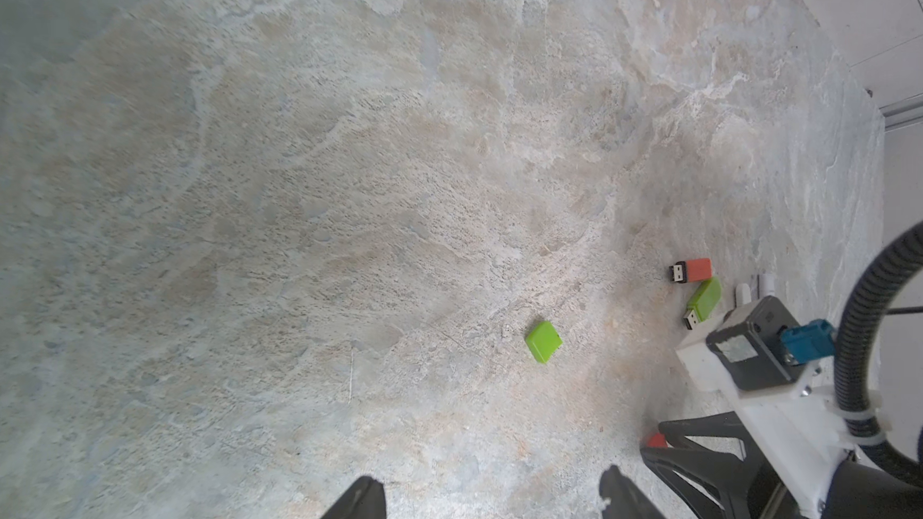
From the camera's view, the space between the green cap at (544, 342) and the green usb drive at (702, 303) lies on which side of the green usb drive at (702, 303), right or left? Left
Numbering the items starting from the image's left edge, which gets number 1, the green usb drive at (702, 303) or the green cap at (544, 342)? The green cap
